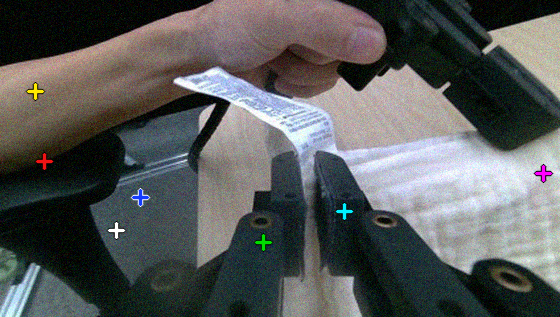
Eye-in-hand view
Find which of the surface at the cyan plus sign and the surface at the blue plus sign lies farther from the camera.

surface at the blue plus sign

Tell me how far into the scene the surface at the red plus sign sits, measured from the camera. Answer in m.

0.236

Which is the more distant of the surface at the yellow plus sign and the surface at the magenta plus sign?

surface at the yellow plus sign

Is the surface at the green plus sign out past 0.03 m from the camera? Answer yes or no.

yes

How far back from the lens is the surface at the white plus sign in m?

1.117

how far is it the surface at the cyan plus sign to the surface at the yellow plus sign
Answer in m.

0.234

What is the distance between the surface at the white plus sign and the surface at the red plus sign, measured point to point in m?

1.023

